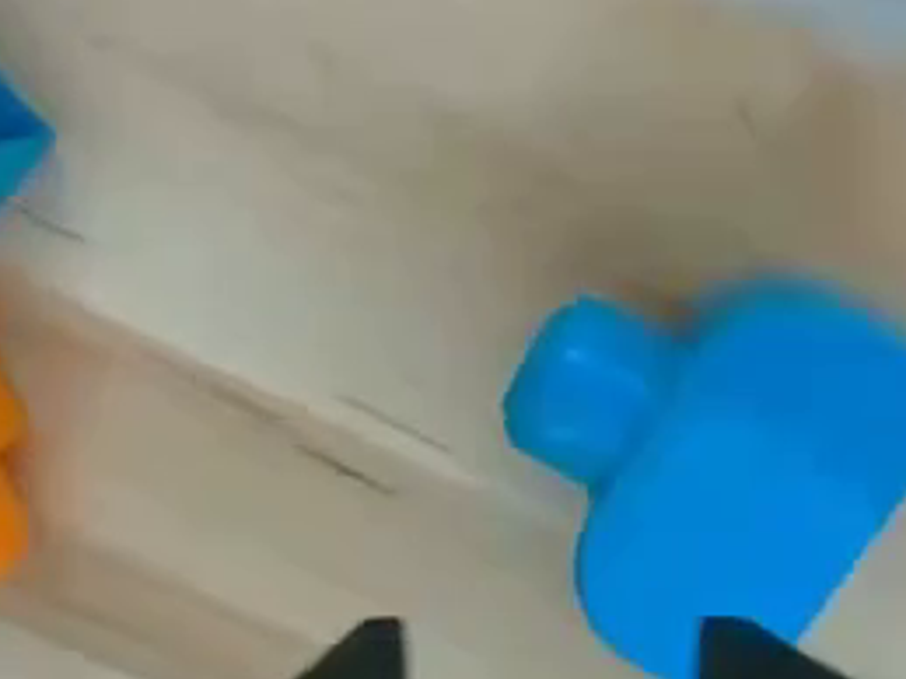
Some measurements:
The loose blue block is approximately 6 cm in width.
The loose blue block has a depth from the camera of 17 cm.
